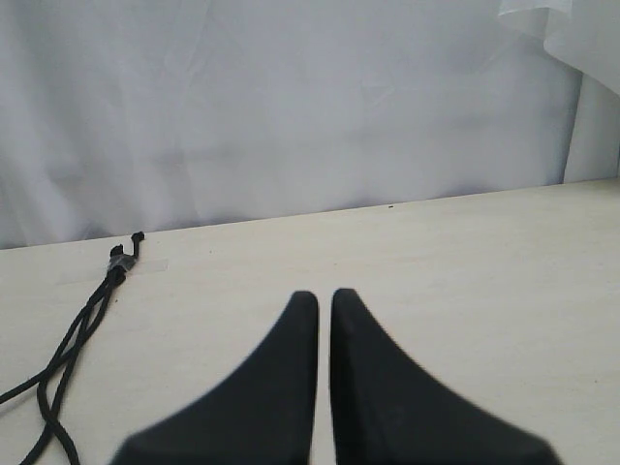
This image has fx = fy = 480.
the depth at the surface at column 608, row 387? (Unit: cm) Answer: Somewhere near 38.0 centimetres.
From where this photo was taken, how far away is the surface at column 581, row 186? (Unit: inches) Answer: It's 29.4 inches away.
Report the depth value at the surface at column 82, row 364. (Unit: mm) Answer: I'd say 473 millimetres.
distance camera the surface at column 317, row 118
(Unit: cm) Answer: It's 69.9 centimetres away.
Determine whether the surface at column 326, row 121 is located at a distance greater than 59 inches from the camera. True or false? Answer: false
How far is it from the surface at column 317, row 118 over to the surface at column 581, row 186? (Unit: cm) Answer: Straight line: 42.4 centimetres.
